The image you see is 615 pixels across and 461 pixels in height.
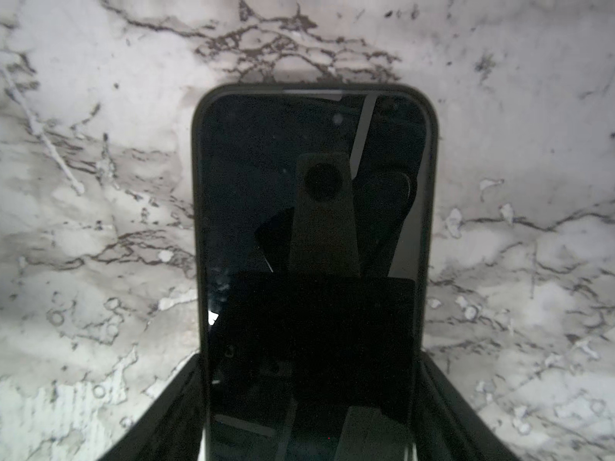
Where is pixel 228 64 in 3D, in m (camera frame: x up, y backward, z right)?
(0.051, -0.083, -0.026)

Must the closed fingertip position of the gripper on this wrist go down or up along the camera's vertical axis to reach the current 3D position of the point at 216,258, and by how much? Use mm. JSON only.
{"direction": "up", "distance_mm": 38}

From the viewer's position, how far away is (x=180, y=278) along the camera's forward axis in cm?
9.5

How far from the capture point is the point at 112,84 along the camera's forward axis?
85 millimetres

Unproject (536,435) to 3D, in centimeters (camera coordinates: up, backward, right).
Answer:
(-7.6, -10.3, 9.1)

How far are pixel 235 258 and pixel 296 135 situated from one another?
0.144 feet

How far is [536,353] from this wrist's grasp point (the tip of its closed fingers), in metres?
0.087

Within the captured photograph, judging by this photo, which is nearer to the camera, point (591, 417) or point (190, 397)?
point (190, 397)

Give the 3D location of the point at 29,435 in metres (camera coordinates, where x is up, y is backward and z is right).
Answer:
(-0.076, -0.106, -0.111)

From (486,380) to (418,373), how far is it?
34 millimetres

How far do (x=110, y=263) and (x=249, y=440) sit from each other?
3.09 inches

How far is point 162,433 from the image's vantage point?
2.62 inches

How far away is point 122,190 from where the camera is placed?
0.090 m

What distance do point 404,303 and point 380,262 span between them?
0.63 inches

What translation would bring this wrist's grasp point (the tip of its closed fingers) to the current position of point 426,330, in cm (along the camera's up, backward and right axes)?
(1.3, -0.1, 4.4)

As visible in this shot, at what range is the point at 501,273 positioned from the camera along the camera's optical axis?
0.093 meters

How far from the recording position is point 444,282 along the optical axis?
3.70 inches

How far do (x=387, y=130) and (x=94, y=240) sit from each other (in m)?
0.108

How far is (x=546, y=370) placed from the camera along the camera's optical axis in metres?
0.099

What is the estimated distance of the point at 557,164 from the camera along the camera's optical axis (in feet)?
0.285

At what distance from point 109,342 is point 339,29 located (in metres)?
0.133

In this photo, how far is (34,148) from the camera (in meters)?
0.088

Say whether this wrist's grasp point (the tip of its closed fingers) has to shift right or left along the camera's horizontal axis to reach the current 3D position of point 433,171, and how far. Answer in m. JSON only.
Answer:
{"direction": "right", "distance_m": 0.043}
